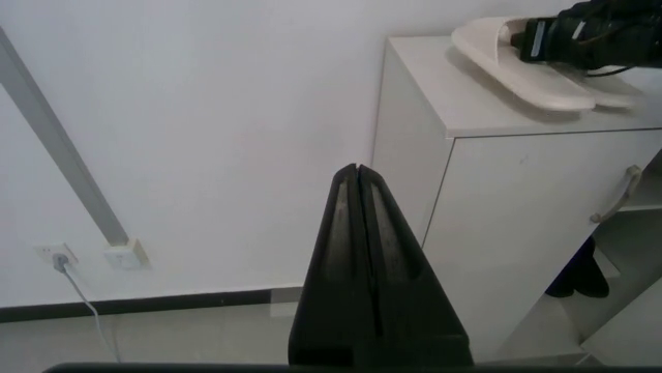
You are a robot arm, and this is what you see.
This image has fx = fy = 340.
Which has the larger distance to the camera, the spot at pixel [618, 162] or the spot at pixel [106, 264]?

The spot at pixel [106, 264].

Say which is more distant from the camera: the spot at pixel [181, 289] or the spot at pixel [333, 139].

The spot at pixel [181, 289].

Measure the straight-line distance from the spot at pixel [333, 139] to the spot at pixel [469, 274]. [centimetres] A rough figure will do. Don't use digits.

Thirty-two centimetres.

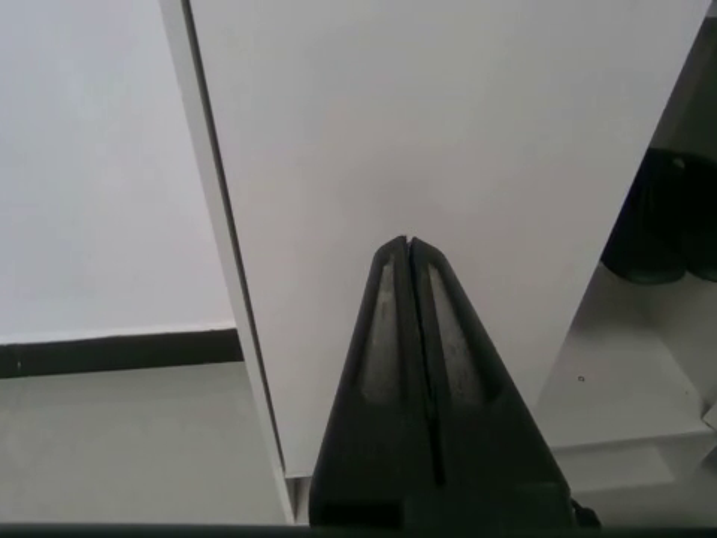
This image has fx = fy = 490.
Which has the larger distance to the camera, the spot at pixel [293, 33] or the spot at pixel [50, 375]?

The spot at pixel [50, 375].

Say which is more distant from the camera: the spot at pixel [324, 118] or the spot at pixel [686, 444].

The spot at pixel [686, 444].

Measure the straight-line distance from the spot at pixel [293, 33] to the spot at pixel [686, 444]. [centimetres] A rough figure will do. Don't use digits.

Sixty-four centimetres.

